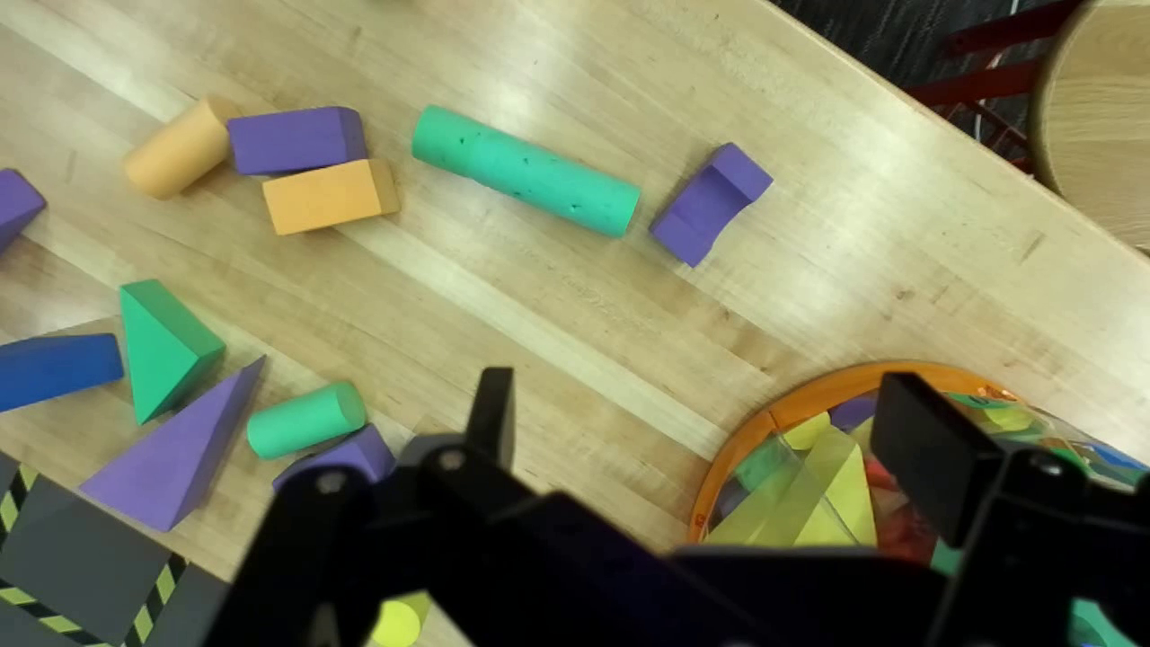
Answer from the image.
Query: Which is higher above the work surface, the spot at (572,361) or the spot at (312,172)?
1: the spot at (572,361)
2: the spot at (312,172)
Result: 2
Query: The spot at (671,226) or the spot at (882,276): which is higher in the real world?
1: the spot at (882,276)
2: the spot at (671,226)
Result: 2
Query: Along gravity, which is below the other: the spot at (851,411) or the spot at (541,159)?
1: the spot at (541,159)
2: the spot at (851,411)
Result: 1
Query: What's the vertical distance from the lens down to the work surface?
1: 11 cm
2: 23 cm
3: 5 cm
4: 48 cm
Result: 4
